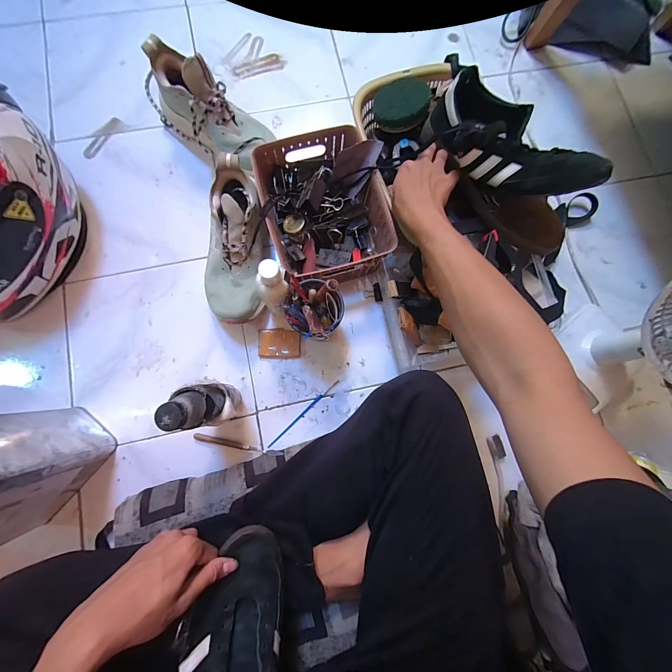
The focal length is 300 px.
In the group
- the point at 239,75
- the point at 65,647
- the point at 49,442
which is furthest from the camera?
the point at 239,75

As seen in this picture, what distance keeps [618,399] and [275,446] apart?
606mm

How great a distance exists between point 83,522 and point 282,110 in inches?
32.72

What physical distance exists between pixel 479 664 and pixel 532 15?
1.099 meters

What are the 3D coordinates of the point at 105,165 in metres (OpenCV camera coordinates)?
(-0.456, -0.337, 0.586)

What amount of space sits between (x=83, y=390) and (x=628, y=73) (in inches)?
50.56

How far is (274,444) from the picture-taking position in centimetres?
50.3

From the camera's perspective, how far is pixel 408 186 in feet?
1.370

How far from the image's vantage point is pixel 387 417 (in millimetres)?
379

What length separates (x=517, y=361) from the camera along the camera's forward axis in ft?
0.886

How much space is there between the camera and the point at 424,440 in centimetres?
35.7

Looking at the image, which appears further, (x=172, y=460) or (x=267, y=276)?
(x=172, y=460)

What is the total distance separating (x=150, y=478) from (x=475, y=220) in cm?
66.7

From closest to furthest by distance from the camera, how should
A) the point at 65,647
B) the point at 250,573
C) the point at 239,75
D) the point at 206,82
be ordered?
the point at 65,647 → the point at 250,573 → the point at 206,82 → the point at 239,75

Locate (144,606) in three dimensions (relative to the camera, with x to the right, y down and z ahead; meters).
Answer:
(-0.173, 0.244, 0.267)

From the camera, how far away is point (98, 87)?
0.620 m

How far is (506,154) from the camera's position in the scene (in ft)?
1.309

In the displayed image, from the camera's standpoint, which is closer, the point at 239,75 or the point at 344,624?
the point at 344,624

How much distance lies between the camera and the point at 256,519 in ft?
1.327

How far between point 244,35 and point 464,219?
2.134 ft

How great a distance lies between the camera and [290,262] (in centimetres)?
54.4

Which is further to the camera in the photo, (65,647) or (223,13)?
(223,13)

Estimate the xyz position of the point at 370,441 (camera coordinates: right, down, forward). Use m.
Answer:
(0.044, 0.136, 0.382)
